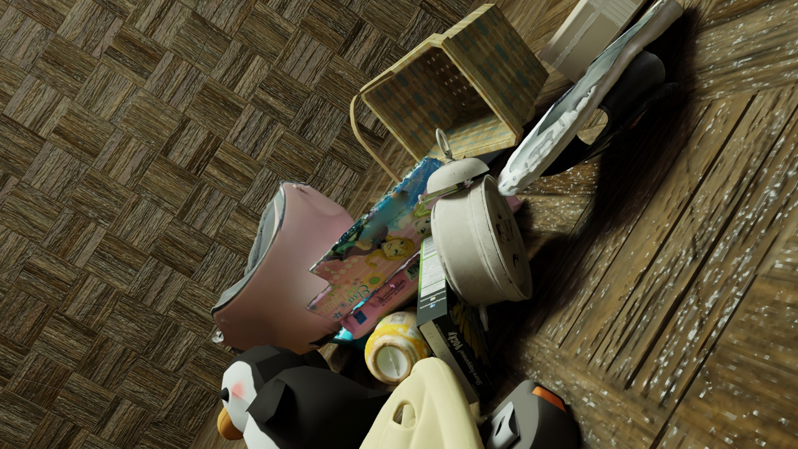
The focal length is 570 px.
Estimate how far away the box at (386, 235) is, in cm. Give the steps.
Edge pixels: (442, 161), (316, 315)
Real size ~ 20.5 cm
Apparent size = sqrt((442 - 316)**2 + (315 - 161)**2) = 199 px
Distance from the camera = focal length * real size / apparent size = 570 * 20.5 / 199 = 58.7 cm
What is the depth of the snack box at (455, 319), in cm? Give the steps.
Edge pixels: (427, 237), (484, 402)
Real size ~ 14.7 cm
Apparent size = sqrt((484 - 427)**2 + (402 - 237)**2) = 175 px
Distance from the camera = focal length * real size / apparent size = 570 * 14.7 / 175 = 47.9 cm
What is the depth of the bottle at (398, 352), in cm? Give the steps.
Edge pixels: (365, 363), (416, 316)
Real size ~ 7.2 cm
Apparent size = sqrt((416 - 365)**2 + (363 - 316)**2) = 69 px
Distance from the camera = focal length * real size / apparent size = 570 * 7.2 / 69 = 59.5 cm
